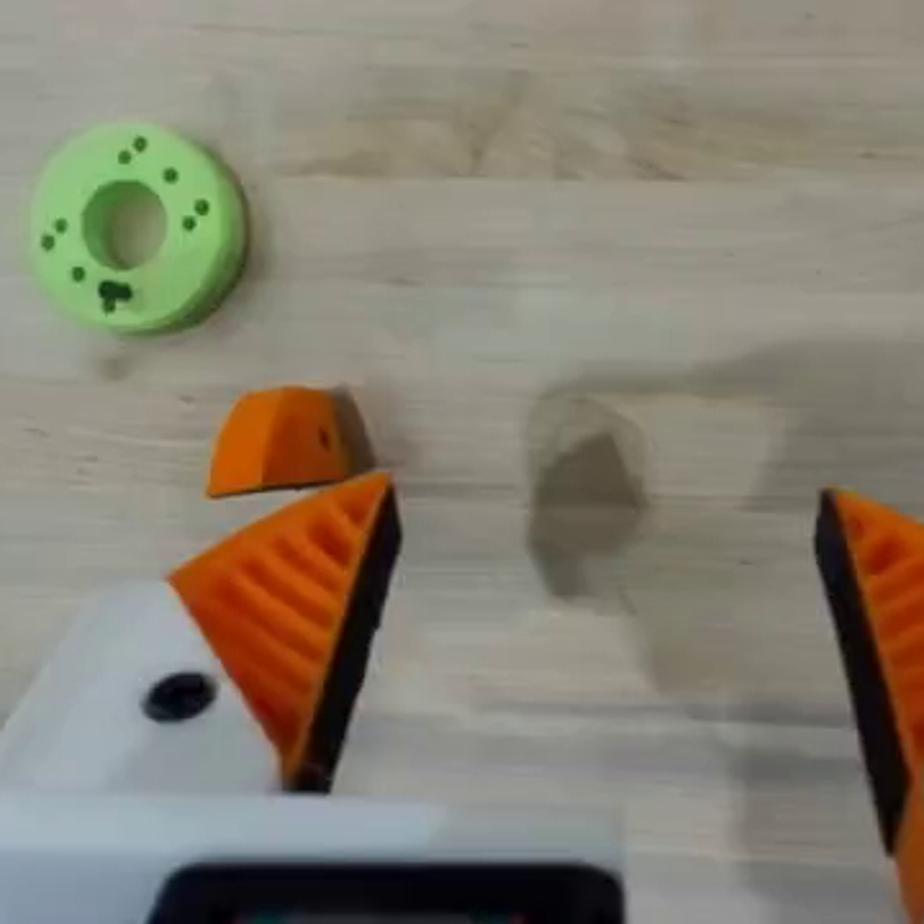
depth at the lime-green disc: 0.40 meters
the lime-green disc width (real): 0.09 meters
